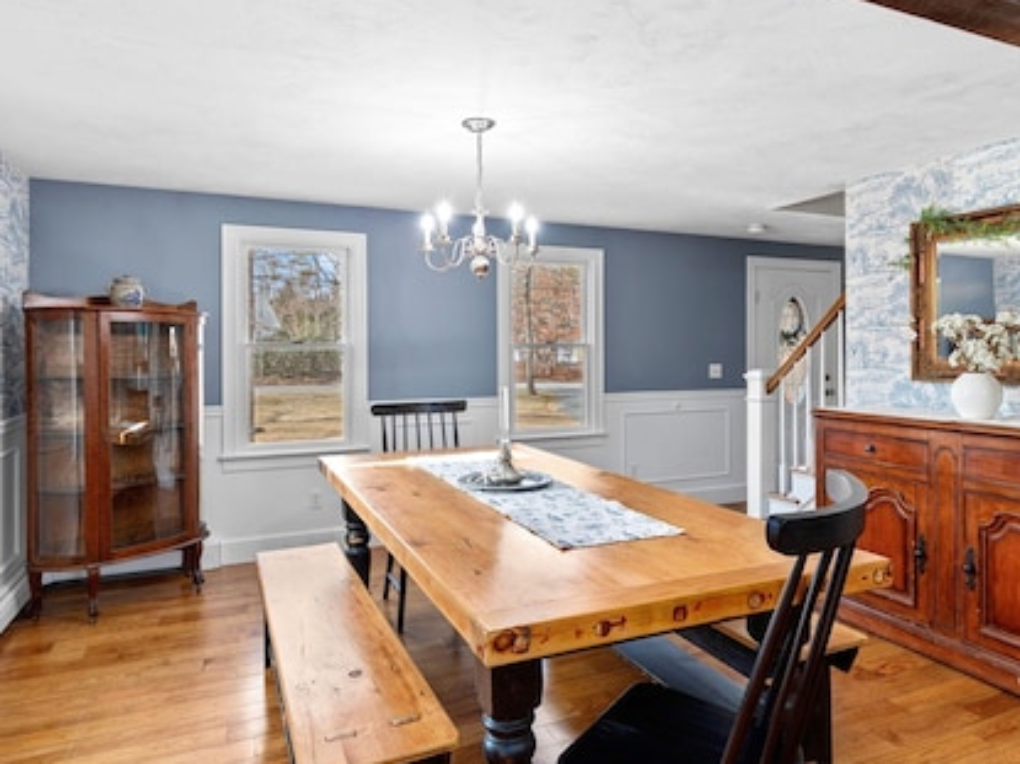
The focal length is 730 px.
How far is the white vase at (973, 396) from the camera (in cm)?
297.9
